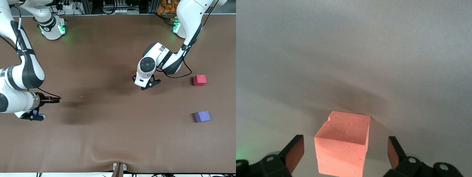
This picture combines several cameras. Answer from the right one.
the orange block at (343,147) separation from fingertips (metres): 0.009
